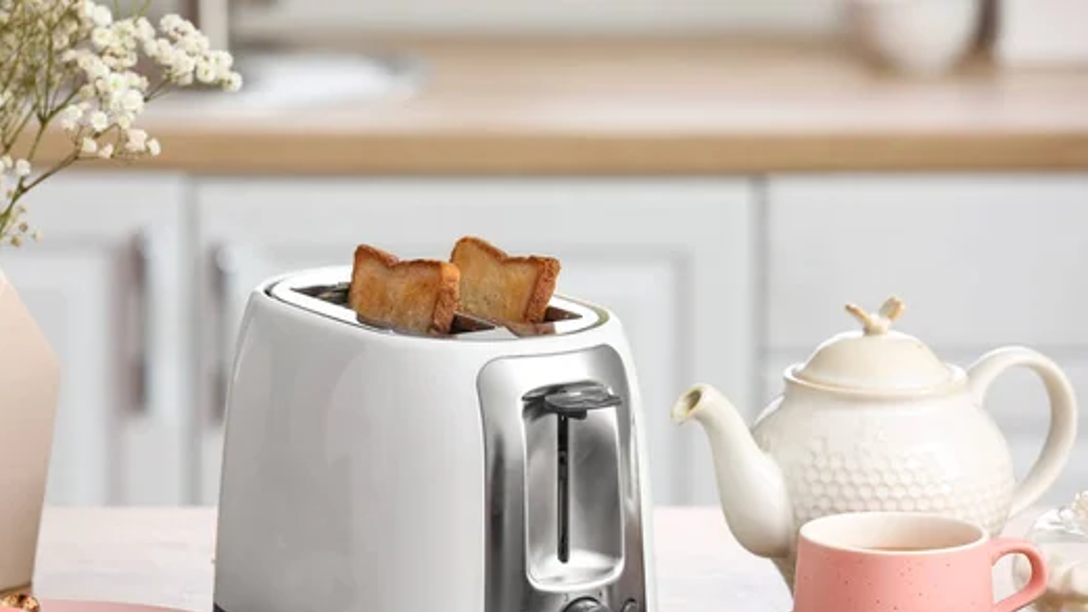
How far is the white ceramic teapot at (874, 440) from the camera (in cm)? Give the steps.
Edge pixels: (732, 534), (1059, 366)
Actual size ≈ 18.6 cm
Size in pixels = √((1059 − 732)² + (534 − 366)²) = 368 px
Focal length ≈ 3900 px
Depth = focal length × actual size / size in pixels = 3900 × 18.6 / 368 = 197.1 cm
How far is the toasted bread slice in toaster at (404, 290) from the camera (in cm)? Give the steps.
Edge pixels: (350, 280), (458, 302)
Actual size ≈ 5.4 cm
Size in pixels = √((458 − 350)² + (302 − 280)²) = 110 px
Depth = focal length × actual size / size in pixels = 3900 × 5.4 / 110 = 191.5 cm
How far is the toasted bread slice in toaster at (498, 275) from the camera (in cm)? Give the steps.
Edge pixels: (449, 261), (555, 289)
Actual size ≈ 5.5 cm
Size in pixels = √((555 − 449)² + (289 − 261)²) = 110 px
Depth = focal length × actual size / size in pixels = 3900 × 5.5 / 110 = 195.0 cm
